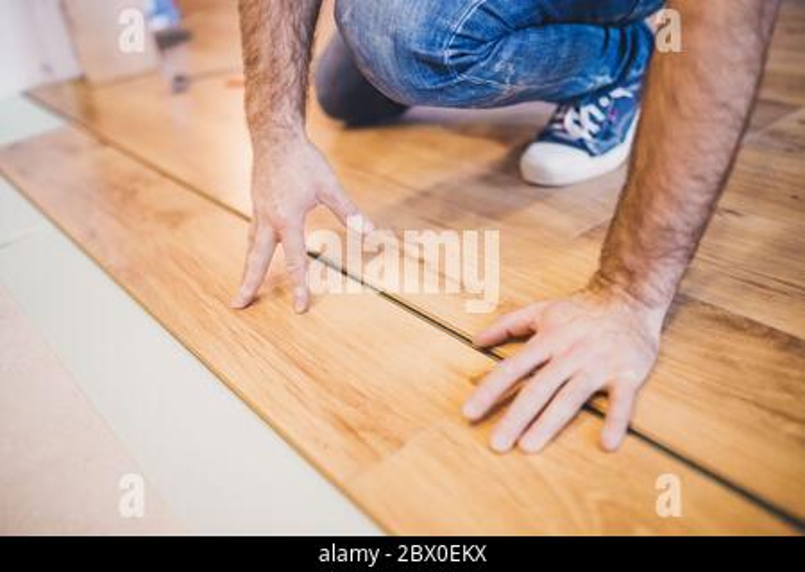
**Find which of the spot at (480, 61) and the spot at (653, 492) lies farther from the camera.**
The spot at (480, 61)

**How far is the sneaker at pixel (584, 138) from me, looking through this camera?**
96.1 cm

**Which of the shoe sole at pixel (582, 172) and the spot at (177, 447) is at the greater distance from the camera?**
The shoe sole at pixel (582, 172)

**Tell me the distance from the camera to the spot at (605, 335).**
65.3 cm

